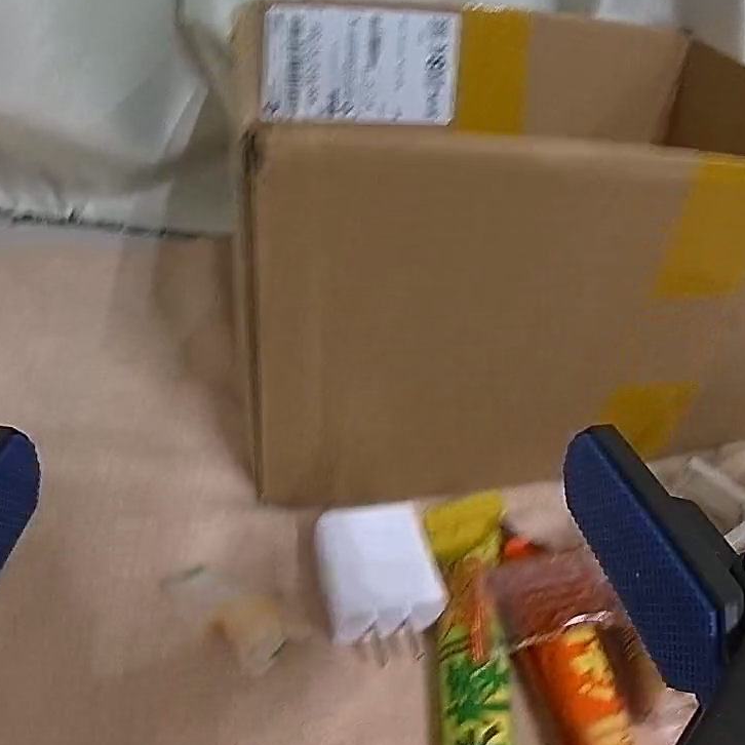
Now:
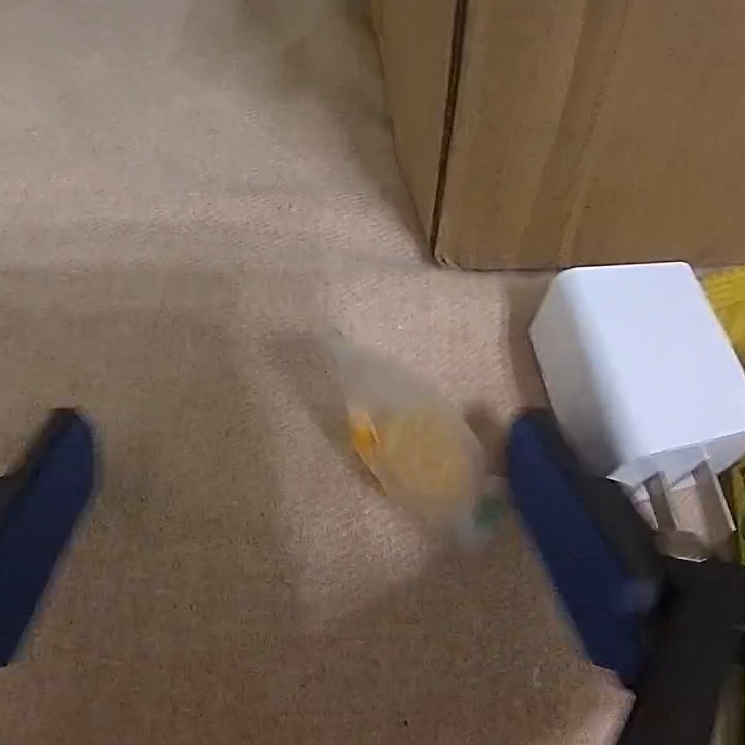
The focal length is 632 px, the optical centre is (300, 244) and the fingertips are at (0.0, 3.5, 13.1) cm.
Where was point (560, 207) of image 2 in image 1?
[330, 476]
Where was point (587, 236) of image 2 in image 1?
[354, 488]
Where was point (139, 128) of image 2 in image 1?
[77, 406]
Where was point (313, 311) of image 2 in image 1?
[178, 540]
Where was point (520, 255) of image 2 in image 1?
[310, 501]
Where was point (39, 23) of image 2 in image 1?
out of view
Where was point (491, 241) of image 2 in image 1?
[290, 494]
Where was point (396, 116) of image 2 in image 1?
[247, 405]
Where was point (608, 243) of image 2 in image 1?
[373, 488]
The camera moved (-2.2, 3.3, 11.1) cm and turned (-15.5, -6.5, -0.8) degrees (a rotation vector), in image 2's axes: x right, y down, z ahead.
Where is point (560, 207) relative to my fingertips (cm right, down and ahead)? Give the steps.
Match in image 1: (330, 476)
Lens distortion: too large to triangulate
Estimated depth ≈ 13.8 cm
Right of the camera ≈ 6.1 cm
Down from the camera ≈ -0.9 cm
Offset = (right, down, depth) − fingertips = (6.1, -0.9, 13.8) − (0.0, 3.5, 13.1) = (6.1, -4.4, 0.7) cm
Between the fingers? no
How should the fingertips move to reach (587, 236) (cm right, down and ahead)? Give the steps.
Match in image 1: (354, 488)
Lens distortion: too large to triangulate
Estimated depth ≈ 14.4 cm
Right of the camera ≈ 7.1 cm
Down from the camera ≈ -0.2 cm
Offset = (right, down, depth) − fingertips = (7.1, -0.2, 14.4) − (0.0, 3.5, 13.1) = (7.1, -3.7, 1.3) cm
Between the fingers? no
